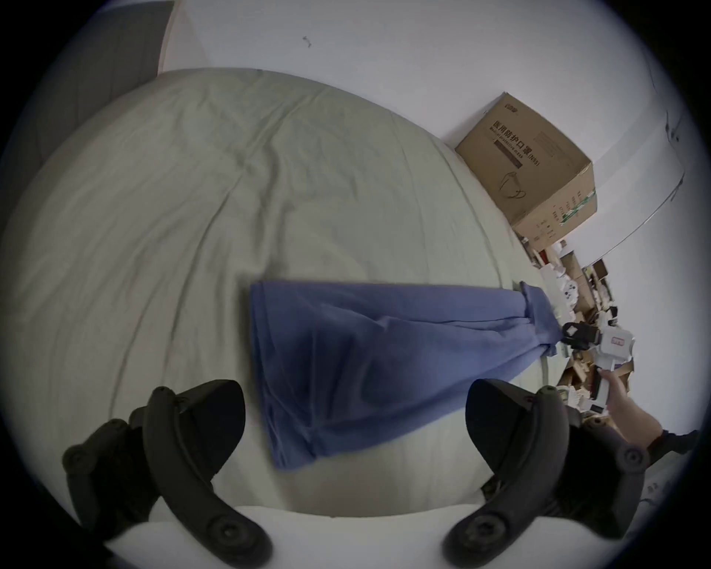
Between the surface at (259, 160) and the surface at (197, 428), the one closer to the camera is the surface at (197, 428).
Comparing the surface at (436, 315) and the surface at (465, 275), the more distant object is the surface at (465, 275).
Seen from the camera, the surface at (294, 149) lies at a depth of 25.3 cm.
A string stretched from the surface at (465, 275) to the surface at (354, 418) would measure 26.1 cm.
